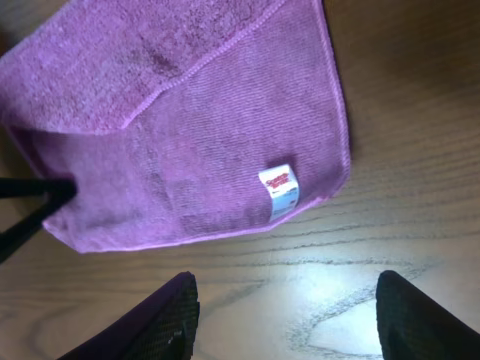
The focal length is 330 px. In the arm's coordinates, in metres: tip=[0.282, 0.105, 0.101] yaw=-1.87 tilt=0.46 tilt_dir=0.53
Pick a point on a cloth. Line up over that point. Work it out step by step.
Cloth: pixel (158, 98)
Where the gripper would land: (348, 213)
Error right in the picture ≈ -0.139 m
Error up in the picture ≈ 0.074 m
Picture right, in the arm's axes = (cos(yaw), sin(yaw)) = (cos(-1.87), sin(-1.87)) = (-0.295, -0.956)
Picture up, in the arm's axes = (-sin(yaw), cos(yaw)) = (0.956, -0.295)
Move = error right * picture right + error up * picture up = -0.139 * (-0.295, -0.956) + 0.074 * (0.956, -0.295) = (0.112, 0.111) m
Goal = tip + move = (0.282, 0.105) + (0.112, 0.111) = (0.394, 0.216) m
Length of the move = sqrt(0.112^2 + 0.111^2) = 0.158 m
Lined up already (within 0.02 m)? 0.158 >= 0.02, so no
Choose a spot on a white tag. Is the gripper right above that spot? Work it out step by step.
White tag: pixel (278, 178)
Where the gripper would land: (348, 213)
Error right in the picture ≈ -0.046 m
Error up in the picture ≈ 0.019 m
Picture right, in the arm's axes = (cos(yaw), sin(yaw)) = (cos(-1.87), sin(-1.87)) = (-0.295, -0.956)
Picture up, in the arm's axes = (-sin(yaw), cos(yaw)) = (0.956, -0.295)
Move = error right * picture right + error up * picture up = -0.046 * (-0.295, -0.956) + 0.019 * (0.956, -0.295) = (0.032, 0.038) m
Goal = tip + move = (0.282, 0.105) + (0.032, 0.038) = (0.314, 0.143) m
Length of the move = sqrt(0.032^2 + 0.038^2) = 0.050 m
Lined up (within 0.02 m)? 0.050 >= 0.02, so no
